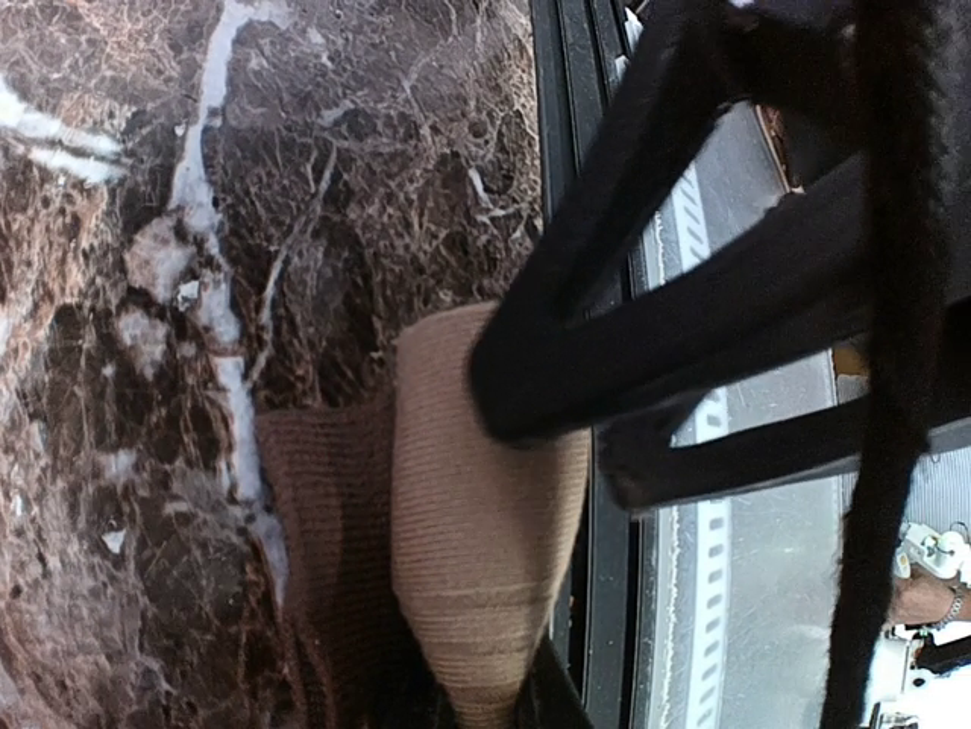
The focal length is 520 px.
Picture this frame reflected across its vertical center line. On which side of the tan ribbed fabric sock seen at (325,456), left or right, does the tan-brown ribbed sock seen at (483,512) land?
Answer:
left
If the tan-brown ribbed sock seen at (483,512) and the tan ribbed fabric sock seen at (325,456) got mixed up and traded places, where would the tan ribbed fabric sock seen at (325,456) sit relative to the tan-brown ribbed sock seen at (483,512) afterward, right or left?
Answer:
right
